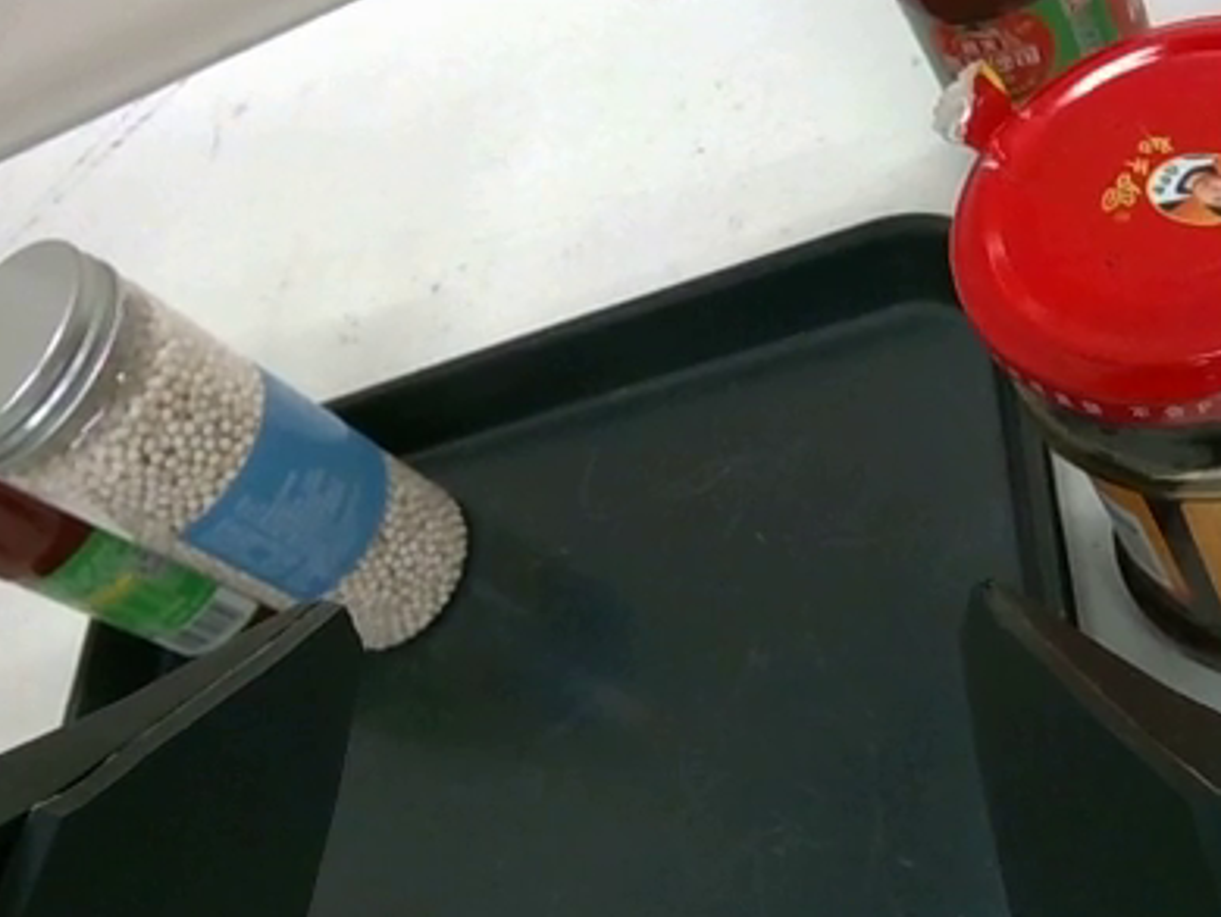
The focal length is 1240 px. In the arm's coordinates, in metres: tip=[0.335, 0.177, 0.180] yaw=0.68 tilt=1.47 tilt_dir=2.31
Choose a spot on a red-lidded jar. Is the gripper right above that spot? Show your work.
Red-lidded jar: pixel (1210, 251)
Where the gripper would land: (1039, 900)
Error right in the image ~ 0.071 m
Error up in the image ~ 0.048 m
Image right, in the arm's axes = (cos(yaw), sin(yaw)) = (cos(0.68), sin(0.68)) = (0.778, 0.629)
Image up, in the arm's axes = (-sin(yaw), cos(yaw)) = (-0.629, 0.778)
Move = error right * image right + error up * image up = 0.071 * (0.778, 0.629) + 0.048 * (-0.629, 0.778) = (0.025, 0.082) m
Target = tip + move = (0.335, 0.177) + (0.025, 0.082) = (0.360, 0.259) m
Distance to move = sqrt(0.025**2 + 0.082**2) = 0.086 m
Lined up (within 0.02 m)? 0.086 >= 0.02, so no
